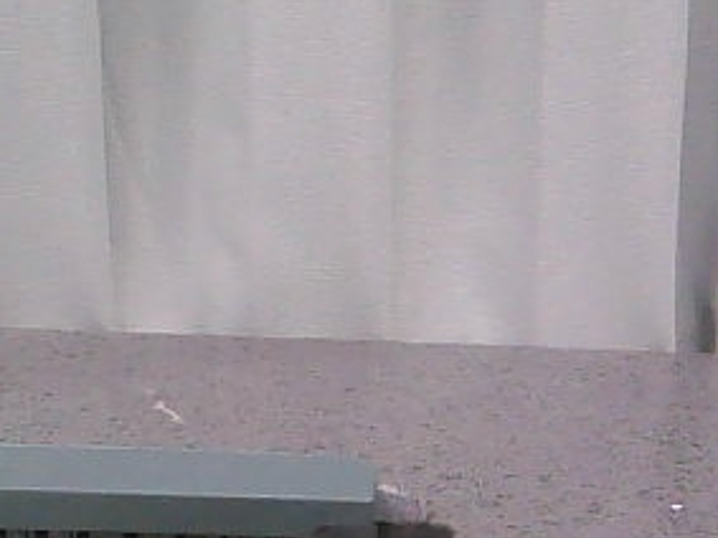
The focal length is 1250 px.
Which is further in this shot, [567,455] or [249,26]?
[249,26]

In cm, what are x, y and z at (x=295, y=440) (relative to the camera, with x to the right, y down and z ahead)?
(-2.6, 7.2, 51.8)

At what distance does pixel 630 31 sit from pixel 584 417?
0.192 meters

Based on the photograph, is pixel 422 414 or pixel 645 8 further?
pixel 645 8

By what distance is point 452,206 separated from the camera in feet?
2.090

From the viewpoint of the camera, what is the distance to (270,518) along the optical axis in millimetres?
464

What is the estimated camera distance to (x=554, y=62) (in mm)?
611

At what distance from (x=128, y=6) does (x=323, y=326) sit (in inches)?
7.36

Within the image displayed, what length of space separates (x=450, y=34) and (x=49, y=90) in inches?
7.74

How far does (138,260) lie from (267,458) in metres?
0.188

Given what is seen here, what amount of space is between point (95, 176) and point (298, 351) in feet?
0.436

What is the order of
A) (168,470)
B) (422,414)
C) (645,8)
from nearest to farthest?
1. (168,470)
2. (422,414)
3. (645,8)

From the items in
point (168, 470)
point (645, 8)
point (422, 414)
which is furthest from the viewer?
point (645, 8)

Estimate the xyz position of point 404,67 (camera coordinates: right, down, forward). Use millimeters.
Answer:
(23, -100, 619)

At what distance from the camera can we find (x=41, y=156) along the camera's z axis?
2.017 ft

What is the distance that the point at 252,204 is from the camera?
631mm

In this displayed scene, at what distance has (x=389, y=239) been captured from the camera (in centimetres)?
63.7

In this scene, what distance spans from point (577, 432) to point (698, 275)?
15.9 cm

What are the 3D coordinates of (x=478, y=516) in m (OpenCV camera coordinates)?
(0.044, 0.092, 0.456)

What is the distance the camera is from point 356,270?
2.098 ft

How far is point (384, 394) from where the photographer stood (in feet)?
1.871

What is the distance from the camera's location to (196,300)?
647 mm
